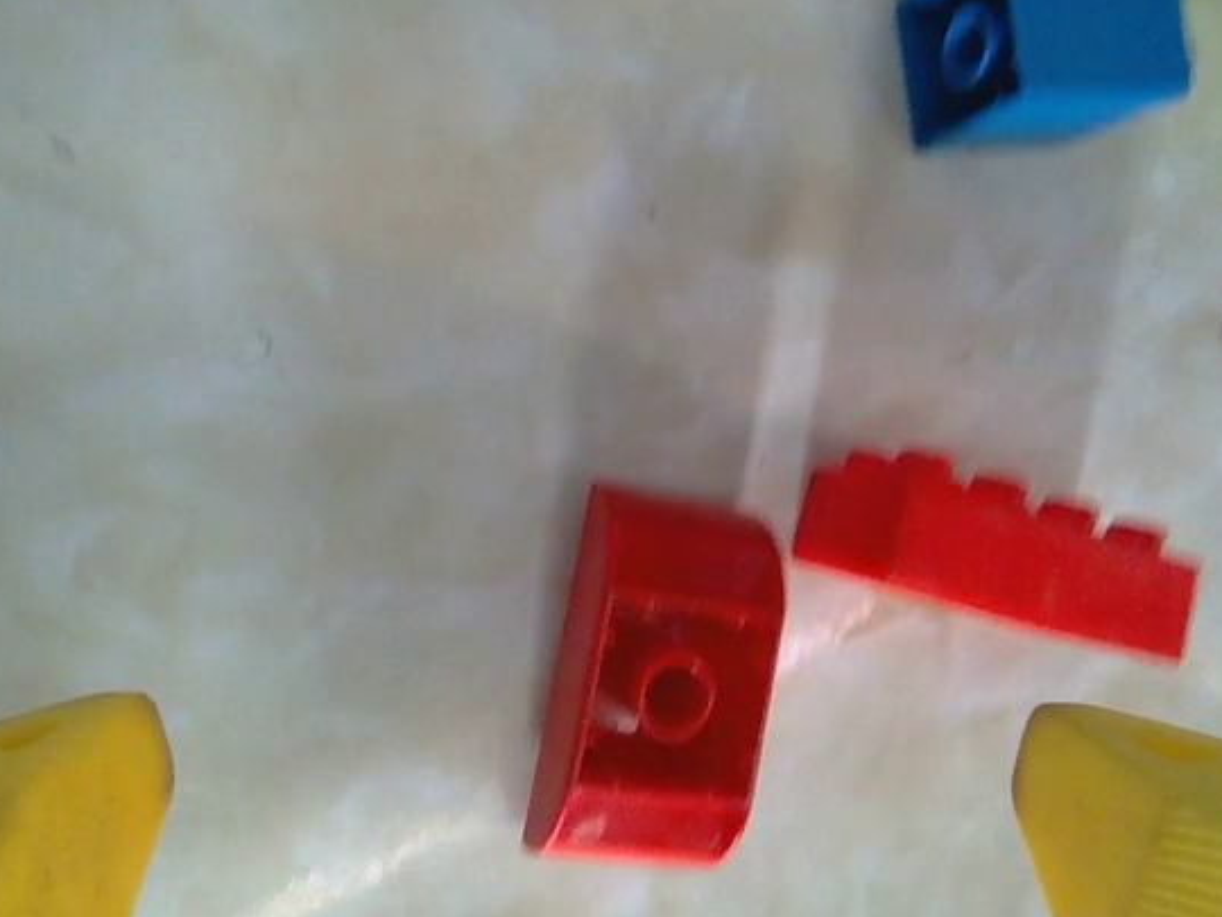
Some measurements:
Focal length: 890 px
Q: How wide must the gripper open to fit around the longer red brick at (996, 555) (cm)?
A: 2.4 cm wide.
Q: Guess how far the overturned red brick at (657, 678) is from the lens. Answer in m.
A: Looks like 0.146 m.
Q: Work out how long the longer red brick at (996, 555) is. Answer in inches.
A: 2.8 in end to end.
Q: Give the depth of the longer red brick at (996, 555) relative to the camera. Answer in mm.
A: Somewhere near 148 mm.
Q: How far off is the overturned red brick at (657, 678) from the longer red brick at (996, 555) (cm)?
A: roughly 6.0 cm
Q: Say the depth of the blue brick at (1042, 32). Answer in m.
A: The blue brick at (1042, 32) sits about 0.154 m away.
